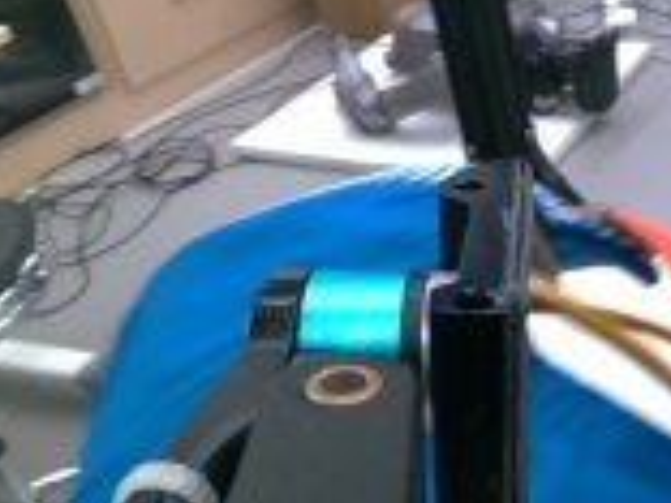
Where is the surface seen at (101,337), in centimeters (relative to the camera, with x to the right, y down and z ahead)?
(-42.4, 15.8, 188.0)

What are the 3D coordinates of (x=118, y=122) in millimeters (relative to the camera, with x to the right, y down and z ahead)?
(-584, -363, 2745)

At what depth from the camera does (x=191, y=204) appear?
226.5 centimetres

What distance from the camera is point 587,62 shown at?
199.4 cm

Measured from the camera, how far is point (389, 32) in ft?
9.339

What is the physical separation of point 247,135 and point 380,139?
0.407 m

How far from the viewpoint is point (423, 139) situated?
2164 millimetres

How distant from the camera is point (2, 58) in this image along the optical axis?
2554 millimetres

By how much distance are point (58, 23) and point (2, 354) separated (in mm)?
1149

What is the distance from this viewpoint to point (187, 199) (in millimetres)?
2303

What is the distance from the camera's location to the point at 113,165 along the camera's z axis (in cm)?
258.5

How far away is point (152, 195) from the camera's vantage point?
236.7 cm

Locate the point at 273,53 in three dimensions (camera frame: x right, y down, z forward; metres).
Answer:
(-0.186, -0.632, 3.040)

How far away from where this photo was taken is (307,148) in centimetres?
230.2
